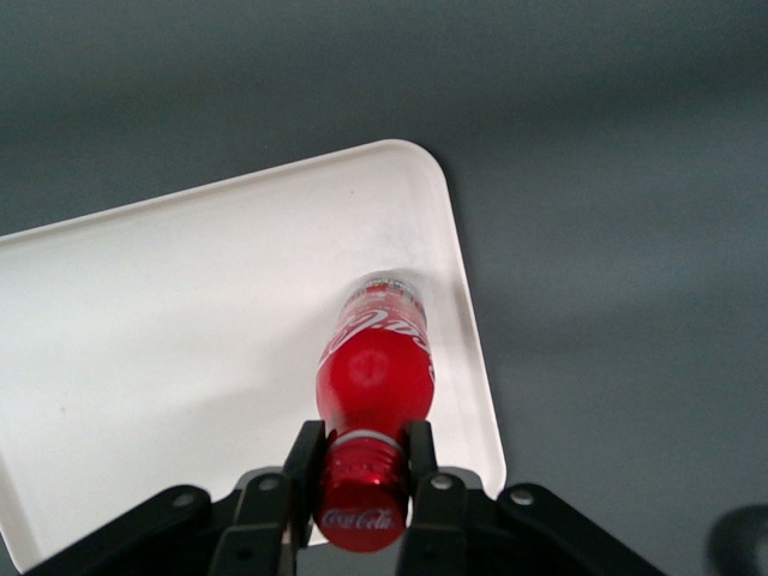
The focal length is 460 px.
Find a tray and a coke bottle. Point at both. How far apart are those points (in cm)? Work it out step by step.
Tray: pixel (166, 323), depth: about 32.2 cm
Coke bottle: pixel (375, 372), depth: about 17.0 cm
Difference in the image plane: about 15.1 cm
Depth difference = 32.2 - 17.0 = 15.2 cm
Distance = sqrt(difference in the image plane^2 + depth difference^2) = sqrt(15.1^2 + 15.2^2) = 21.4 cm
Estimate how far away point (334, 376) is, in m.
0.174
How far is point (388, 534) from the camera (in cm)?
12.4
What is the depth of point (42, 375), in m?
0.331
